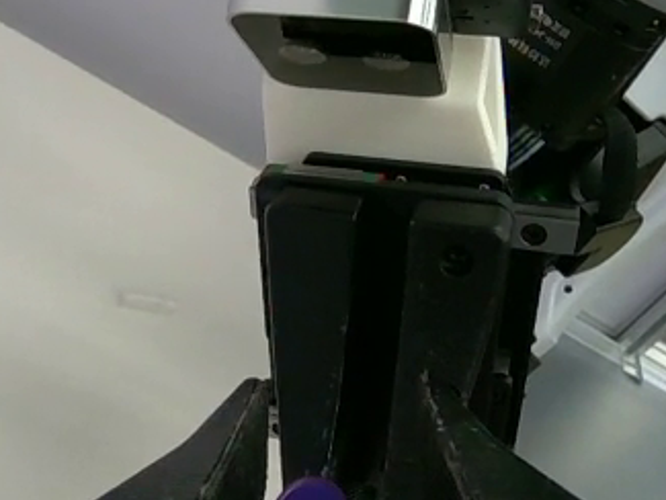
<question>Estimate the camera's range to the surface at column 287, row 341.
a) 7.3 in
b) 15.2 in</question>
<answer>a)</answer>
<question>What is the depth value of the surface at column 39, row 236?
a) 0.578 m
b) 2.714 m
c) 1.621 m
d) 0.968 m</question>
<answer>a)</answer>
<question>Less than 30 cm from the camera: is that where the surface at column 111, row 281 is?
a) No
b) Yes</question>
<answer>a)</answer>
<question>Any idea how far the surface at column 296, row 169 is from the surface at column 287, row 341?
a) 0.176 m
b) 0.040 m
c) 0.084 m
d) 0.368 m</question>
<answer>b)</answer>
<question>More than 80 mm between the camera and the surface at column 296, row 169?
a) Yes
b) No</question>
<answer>a)</answer>
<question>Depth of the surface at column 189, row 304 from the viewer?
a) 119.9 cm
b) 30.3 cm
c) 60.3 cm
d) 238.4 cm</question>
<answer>c)</answer>
